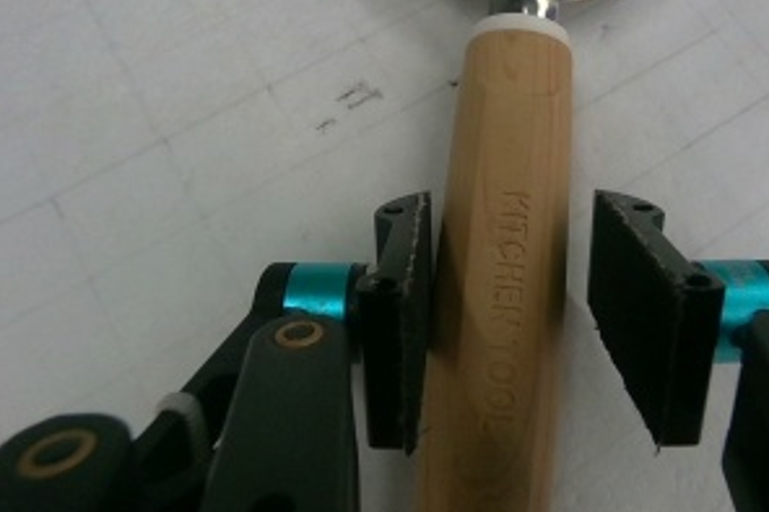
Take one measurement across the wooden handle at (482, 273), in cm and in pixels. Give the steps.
Actual size ≈ 1.9 cm
Opposite edges: (438, 270), (563, 279)
Size in pixels = √((563 - 438)² + (279 - 270)²) = 125 px
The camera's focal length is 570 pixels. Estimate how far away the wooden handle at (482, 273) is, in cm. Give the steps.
Distance = focal length × actual size / size in pixels = 570 × 1.9 / 125 = 8.7 cm
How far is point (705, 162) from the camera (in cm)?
12.1
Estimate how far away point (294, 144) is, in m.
0.118
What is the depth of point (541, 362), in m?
0.083
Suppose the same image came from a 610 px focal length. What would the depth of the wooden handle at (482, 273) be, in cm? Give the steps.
Distance = focal length × actual size / size in pixels = 610 × 1.9 / 125 = 9.3 cm
